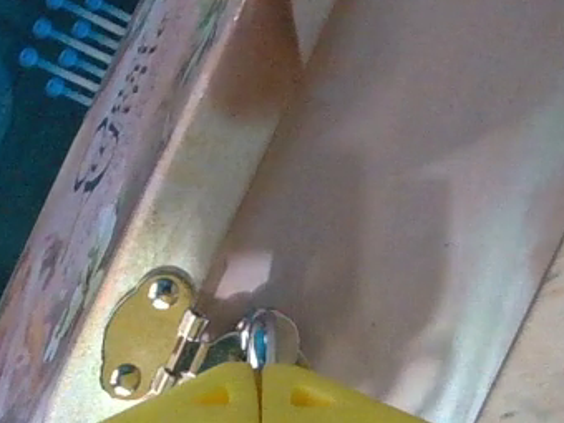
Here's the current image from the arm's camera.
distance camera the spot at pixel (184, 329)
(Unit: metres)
0.112 m
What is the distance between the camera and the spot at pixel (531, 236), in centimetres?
13.7 cm
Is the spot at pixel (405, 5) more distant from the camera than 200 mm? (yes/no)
no
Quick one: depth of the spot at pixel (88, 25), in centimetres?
73.2 cm
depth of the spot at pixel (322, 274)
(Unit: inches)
4.8 in
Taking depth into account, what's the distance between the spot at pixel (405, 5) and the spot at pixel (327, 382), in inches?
2.7 in
